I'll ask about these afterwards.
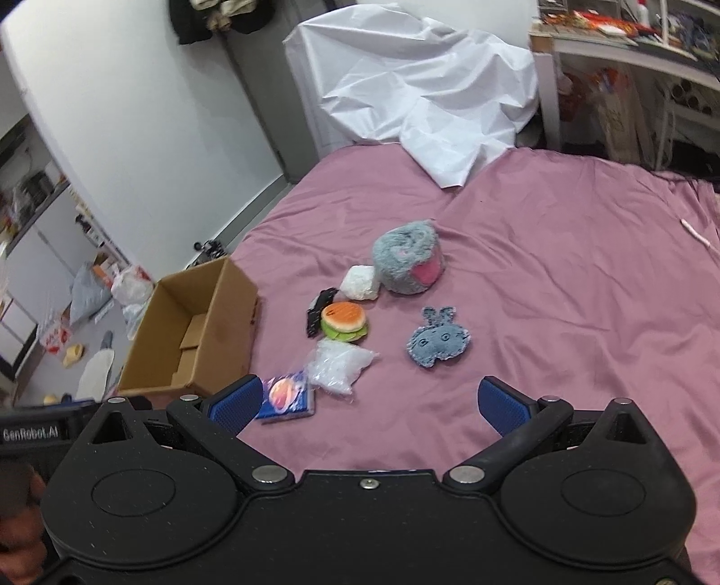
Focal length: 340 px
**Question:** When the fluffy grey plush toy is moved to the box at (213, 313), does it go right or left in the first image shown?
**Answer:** left

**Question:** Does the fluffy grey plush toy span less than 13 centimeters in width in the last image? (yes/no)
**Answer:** yes

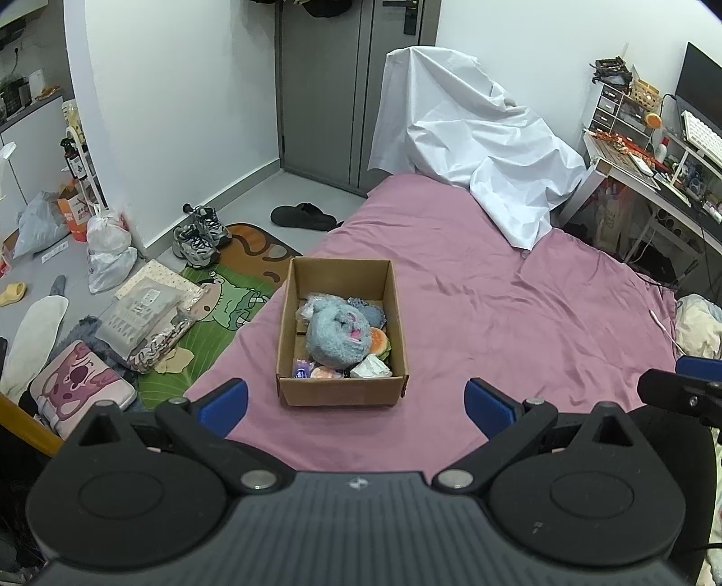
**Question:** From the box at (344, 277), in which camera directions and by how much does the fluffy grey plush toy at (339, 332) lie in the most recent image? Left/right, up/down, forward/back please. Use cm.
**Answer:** 0.3 centimeters to the left, 7.5 centimeters down, 9.2 centimeters back

